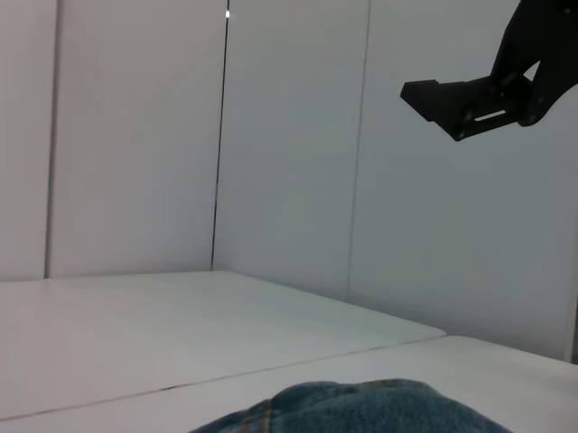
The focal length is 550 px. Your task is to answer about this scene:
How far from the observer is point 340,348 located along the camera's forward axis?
686mm

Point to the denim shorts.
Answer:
(361,407)

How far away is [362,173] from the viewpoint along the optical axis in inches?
40.24

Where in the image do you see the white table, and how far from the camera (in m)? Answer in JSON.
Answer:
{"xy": [136, 335], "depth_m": 0.682}

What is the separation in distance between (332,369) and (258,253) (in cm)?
62.4

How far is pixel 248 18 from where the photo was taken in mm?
1242

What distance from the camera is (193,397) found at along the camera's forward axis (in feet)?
1.62

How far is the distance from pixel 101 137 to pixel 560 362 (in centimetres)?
86.8

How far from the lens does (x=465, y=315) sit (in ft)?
2.84

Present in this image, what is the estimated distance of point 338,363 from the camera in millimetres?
625

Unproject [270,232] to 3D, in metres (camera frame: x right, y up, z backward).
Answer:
(-0.027, -0.028, -1.187)

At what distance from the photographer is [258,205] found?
1213mm

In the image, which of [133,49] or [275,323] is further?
[133,49]

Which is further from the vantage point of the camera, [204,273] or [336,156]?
[204,273]

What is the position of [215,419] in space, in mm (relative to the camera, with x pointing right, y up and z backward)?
(-55, -164, -453)

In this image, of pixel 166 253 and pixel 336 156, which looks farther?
pixel 166 253

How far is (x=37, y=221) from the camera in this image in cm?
99.9

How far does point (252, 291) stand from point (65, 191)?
39.5 cm

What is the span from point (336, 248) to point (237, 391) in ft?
1.88
